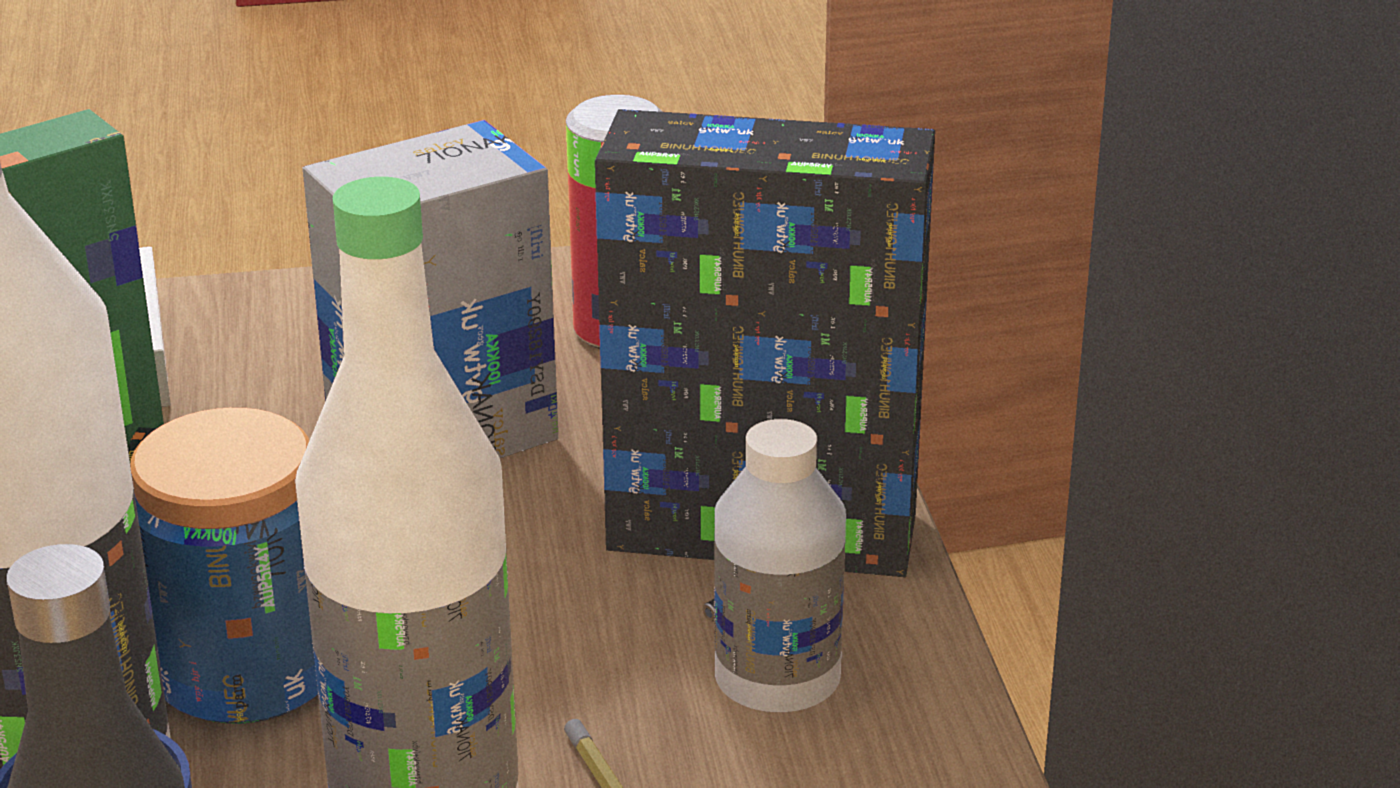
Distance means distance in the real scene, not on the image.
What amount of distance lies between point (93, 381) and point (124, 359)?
0.34 m

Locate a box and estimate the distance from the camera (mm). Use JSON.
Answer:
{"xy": [760, 318], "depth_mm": 1108}

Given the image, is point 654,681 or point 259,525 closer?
point 259,525

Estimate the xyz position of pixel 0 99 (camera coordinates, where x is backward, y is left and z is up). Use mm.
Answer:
(-3812, 1086, 457)

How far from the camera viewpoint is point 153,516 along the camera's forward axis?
1032mm

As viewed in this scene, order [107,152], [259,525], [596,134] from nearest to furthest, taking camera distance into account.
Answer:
[259,525] < [107,152] < [596,134]

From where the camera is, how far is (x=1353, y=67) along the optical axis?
1.11 metres

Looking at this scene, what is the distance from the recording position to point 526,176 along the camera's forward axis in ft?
3.90

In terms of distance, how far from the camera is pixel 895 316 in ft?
3.60

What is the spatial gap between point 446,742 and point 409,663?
42 mm

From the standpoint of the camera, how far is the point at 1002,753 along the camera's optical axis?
1059mm

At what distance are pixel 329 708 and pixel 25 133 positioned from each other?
15.44 inches

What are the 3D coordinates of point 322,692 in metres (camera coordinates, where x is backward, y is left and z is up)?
(-0.940, 0.145, -0.114)

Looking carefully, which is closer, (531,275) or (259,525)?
(259,525)

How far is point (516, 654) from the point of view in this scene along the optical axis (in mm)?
1120

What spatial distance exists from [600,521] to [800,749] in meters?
0.20

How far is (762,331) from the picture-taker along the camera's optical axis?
111.1cm

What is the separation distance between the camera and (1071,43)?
2459 mm
